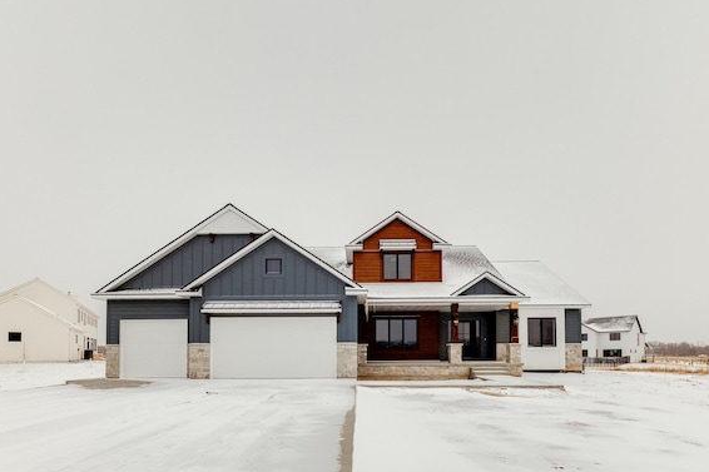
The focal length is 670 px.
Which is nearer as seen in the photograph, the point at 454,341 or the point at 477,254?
the point at 454,341

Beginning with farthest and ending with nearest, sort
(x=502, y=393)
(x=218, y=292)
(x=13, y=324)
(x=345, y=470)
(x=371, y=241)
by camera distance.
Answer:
(x=13, y=324) > (x=371, y=241) > (x=218, y=292) > (x=502, y=393) > (x=345, y=470)

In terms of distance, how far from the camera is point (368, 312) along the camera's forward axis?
111ft

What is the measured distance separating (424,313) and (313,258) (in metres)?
8.91

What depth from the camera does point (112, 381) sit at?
26940 millimetres

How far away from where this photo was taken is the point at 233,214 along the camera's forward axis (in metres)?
31.0

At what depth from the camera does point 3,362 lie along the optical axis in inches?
2237

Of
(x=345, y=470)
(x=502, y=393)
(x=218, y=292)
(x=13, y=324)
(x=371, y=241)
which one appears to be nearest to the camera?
(x=345, y=470)

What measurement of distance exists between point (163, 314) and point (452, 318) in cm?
1297

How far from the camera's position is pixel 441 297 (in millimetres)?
29912

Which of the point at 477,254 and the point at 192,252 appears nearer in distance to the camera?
the point at 192,252

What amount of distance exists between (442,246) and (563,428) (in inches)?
782

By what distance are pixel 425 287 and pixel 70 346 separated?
40968mm

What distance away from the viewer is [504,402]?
61.7ft

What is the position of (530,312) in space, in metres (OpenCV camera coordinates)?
(9.31, 4.05, 35.43)

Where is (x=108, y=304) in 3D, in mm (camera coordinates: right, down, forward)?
(-10962, 3071, 29374)

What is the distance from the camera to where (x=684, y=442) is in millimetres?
11742

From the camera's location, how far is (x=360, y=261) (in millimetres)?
32883

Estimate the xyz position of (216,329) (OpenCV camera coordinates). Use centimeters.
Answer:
(-582, 395, 2782)

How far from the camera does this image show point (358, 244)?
32638 mm

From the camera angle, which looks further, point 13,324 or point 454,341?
point 13,324

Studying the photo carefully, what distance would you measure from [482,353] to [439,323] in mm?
2975

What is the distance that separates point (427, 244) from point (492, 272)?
11.2 ft
